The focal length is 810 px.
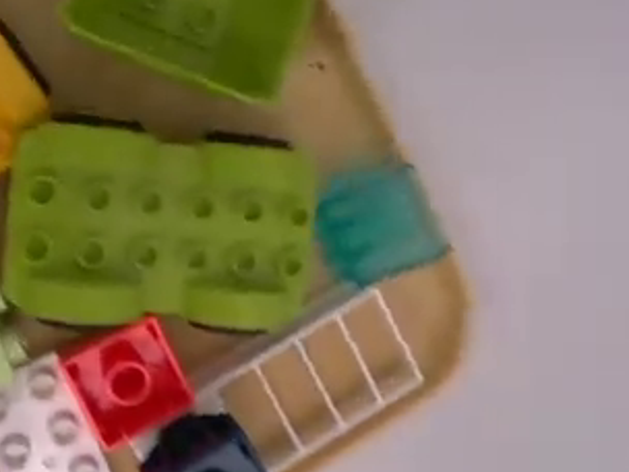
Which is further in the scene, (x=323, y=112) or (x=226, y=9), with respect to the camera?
(x=323, y=112)

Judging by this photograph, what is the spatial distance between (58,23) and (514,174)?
173 millimetres

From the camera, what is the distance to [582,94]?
1.040ft

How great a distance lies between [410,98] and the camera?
295mm

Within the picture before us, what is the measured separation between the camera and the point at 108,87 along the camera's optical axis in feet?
0.849

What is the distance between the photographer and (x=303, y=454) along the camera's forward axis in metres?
0.276

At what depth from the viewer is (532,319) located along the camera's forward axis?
1.042ft

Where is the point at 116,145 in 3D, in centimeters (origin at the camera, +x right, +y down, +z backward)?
(-5.8, -2.6, -23.2)

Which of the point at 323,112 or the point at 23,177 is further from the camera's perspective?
the point at 323,112

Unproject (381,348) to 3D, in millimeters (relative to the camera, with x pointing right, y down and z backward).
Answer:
(23, 38, -281)

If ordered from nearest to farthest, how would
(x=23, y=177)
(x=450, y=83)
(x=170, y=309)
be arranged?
1. (x=23, y=177)
2. (x=170, y=309)
3. (x=450, y=83)

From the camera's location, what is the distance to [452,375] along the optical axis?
0.982ft

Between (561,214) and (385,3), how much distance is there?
0.347ft

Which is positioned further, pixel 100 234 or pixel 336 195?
pixel 336 195

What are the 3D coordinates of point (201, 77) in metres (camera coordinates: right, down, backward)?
(-0.031, -0.044, -0.222)

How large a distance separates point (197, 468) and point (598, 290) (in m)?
0.181

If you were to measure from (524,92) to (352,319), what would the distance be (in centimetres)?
11.0

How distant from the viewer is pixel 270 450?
0.272 metres

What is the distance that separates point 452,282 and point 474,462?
0.073 meters

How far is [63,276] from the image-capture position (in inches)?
8.96

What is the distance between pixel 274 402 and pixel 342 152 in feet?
0.291

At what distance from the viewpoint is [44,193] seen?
8.90 inches

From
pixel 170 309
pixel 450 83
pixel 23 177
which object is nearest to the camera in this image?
pixel 23 177
